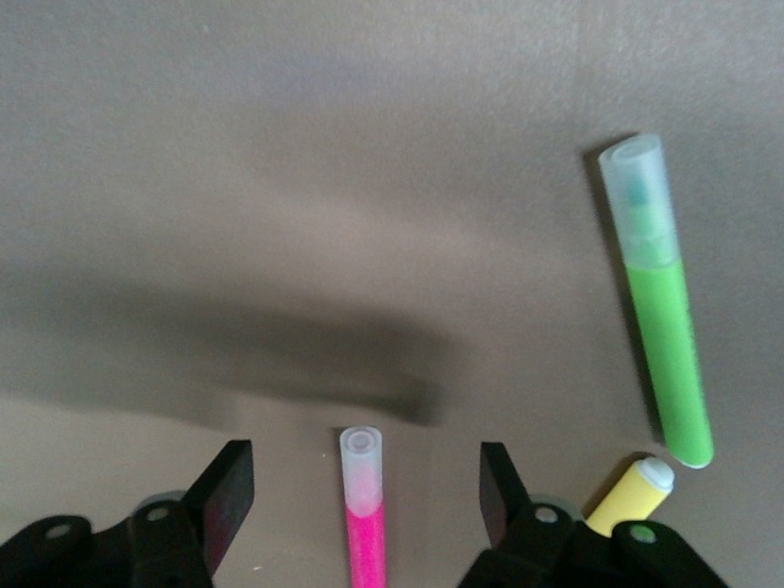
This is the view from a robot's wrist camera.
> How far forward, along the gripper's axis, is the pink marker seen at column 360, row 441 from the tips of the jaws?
1.4 cm.
